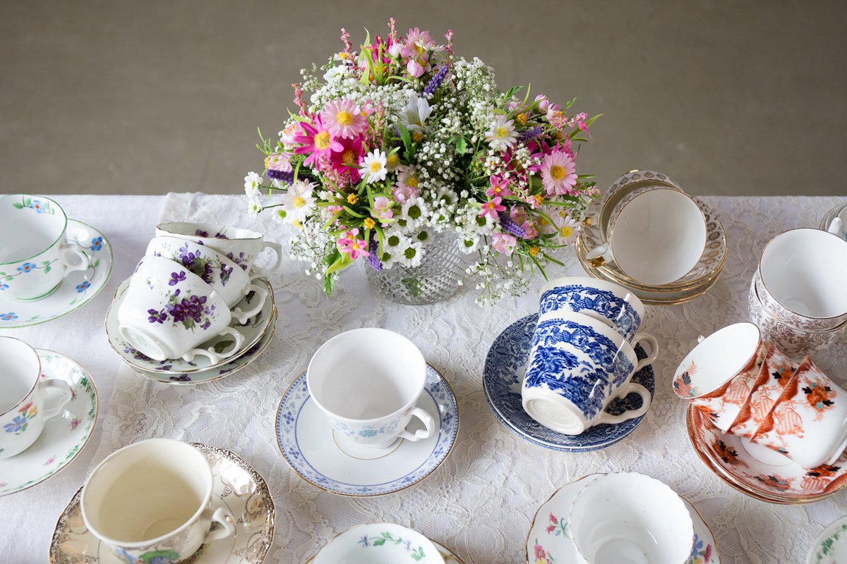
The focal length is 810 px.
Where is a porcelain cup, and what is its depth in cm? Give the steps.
Location: (580, 373)
Endpoints: (521, 388), (658, 349)
Size in pixels = √((658 − 521)² + (388 − 349)²) = 142 px
Actual size ≈ 10.9 cm
Depth = focal length × actual size / size in pixels = 810 × 10.9 / 142 = 62.2 cm
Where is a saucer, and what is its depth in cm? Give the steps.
Location: (361, 459)
Endpoints: (279, 448), (454, 440)
Size in pixels = √((454 − 279)² + (448 − 440)²) = 175 px
Actual size ≈ 13.5 cm
Depth = focal length × actual size / size in pixels = 810 × 13.5 / 175 = 62.5 cm
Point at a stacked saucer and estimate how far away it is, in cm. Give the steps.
Location: (645, 253)
Endpoints: (588, 211), (720, 273)
Size in pixels = √((720 − 588)² + (273 − 211)²) = 146 px
Actual size ≈ 14.0 cm
Depth = focal length × actual size / size in pixels = 810 × 14.0 / 146 = 77.7 cm
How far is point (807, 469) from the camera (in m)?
0.598
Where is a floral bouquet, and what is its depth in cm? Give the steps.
Location: (423, 166)
Endpoints: (260, 145), (596, 191)
Size in pixels = √((596 − 260)² + (191 − 145)²) = 339 px
Actual size ≈ 26.0 cm
Depth = focal length × actual size / size in pixels = 810 × 26.0 / 339 = 62.1 cm
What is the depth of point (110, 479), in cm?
56.1
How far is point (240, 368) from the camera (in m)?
0.685
